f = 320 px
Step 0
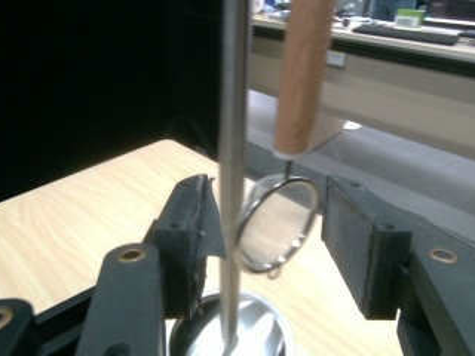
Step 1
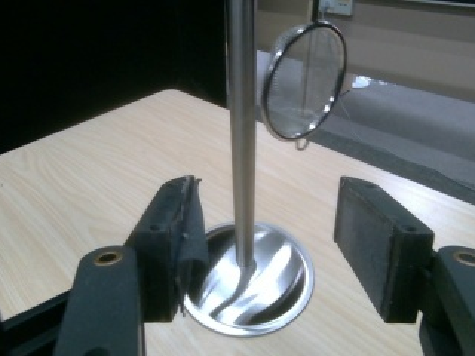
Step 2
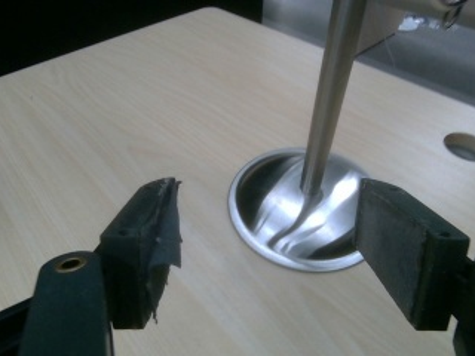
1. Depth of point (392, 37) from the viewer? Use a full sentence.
In camera coordinates, point (392, 37) has a depth of 1841 millimetres.
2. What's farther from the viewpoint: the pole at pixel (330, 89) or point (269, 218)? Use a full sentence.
Between point (269, 218) and the pole at pixel (330, 89), the one that lies farther from the camera is point (269, 218).
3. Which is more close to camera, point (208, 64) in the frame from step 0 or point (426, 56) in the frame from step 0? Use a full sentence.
Checking point (208, 64) in the frame from step 0 against point (426, 56) in the frame from step 0, the one with less depth is point (426, 56) in the frame from step 0.
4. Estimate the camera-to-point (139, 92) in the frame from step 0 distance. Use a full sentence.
Relative to the camera, point (139, 92) in the frame from step 0 sits at a depth of 1192 millimetres.
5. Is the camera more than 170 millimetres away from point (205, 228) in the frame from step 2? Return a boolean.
true
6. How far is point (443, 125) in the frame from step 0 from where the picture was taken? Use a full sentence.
Point (443, 125) in the frame from step 0 sits 1322 millimetres from the camera.
